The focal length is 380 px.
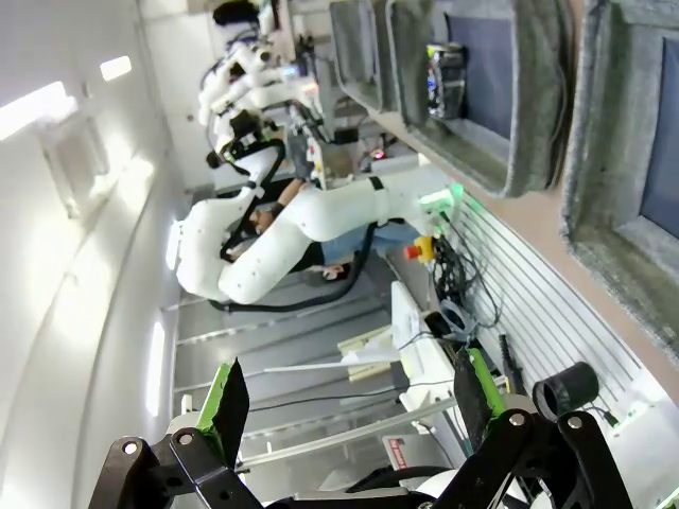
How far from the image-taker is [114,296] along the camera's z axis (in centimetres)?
303.8

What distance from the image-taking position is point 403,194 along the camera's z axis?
0.928 m

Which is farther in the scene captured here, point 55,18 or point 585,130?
point 55,18

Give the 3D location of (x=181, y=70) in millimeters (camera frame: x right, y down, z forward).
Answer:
(-2464, -3075, 5284)

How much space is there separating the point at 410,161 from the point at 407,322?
1748 mm

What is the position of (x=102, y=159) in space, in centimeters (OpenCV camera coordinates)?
(-231.6, -103.3, 324.3)

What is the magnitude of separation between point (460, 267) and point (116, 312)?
10.009 feet

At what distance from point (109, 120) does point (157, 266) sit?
185.5 cm

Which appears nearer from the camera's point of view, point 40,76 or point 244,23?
point 40,76

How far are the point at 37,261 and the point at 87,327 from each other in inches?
25.49

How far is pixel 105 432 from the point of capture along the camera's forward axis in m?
2.178

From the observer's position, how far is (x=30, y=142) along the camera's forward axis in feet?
6.745

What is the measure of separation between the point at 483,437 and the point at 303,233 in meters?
0.850

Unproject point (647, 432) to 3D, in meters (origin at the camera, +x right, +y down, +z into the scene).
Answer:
(0.408, 0.221, 0.354)

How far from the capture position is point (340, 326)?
422.0 centimetres

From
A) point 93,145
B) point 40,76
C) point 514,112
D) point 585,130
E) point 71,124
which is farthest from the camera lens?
point 93,145

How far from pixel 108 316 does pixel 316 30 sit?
2748 millimetres

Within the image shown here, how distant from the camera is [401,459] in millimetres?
1040

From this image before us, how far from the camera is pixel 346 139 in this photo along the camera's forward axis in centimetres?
240.9

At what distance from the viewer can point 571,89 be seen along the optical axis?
0.309 m

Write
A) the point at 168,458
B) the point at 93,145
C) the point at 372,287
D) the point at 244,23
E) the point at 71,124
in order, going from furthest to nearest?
the point at 244,23, the point at 372,287, the point at 93,145, the point at 71,124, the point at 168,458

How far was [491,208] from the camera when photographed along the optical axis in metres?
0.543

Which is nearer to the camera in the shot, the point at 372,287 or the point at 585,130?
the point at 585,130
